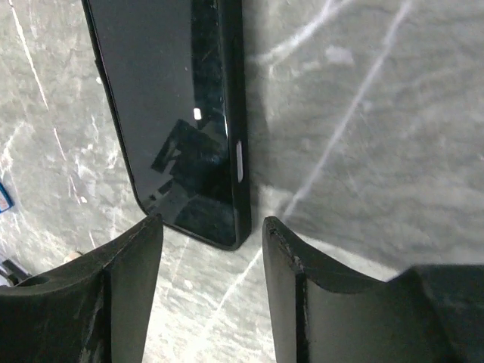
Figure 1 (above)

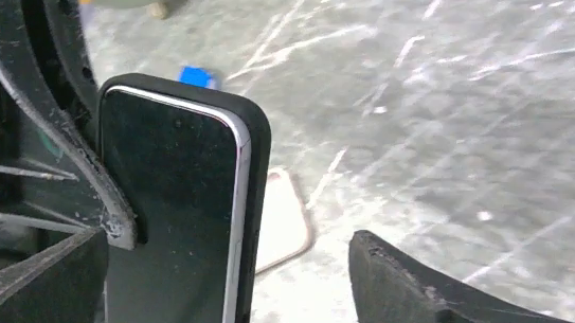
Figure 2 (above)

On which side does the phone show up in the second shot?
left
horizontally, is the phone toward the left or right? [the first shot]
left
